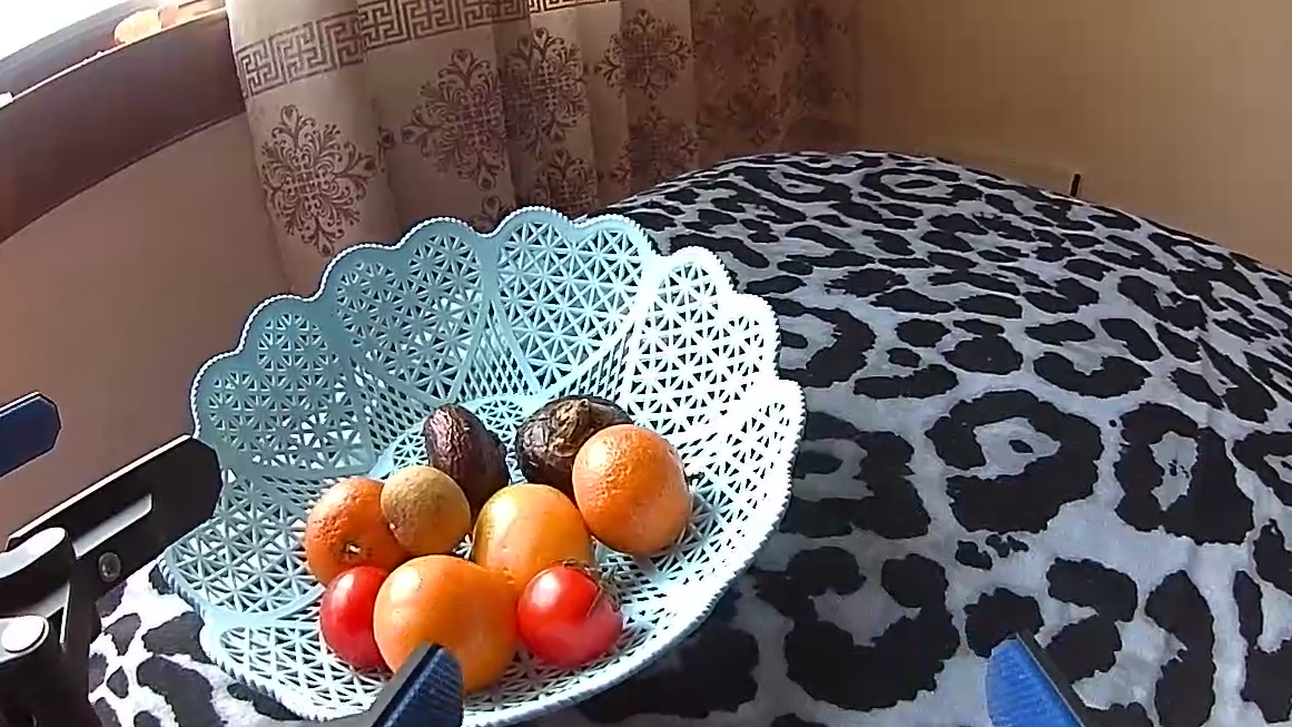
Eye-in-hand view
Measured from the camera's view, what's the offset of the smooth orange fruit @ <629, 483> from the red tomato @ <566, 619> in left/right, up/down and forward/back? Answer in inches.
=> Right 0.5 inches, up 1.3 inches and forward 1.1 inches
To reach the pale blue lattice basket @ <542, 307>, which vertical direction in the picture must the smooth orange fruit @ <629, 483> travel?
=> Up
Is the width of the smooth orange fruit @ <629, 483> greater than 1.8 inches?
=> No
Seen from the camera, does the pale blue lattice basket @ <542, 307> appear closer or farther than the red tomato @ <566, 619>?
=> Farther
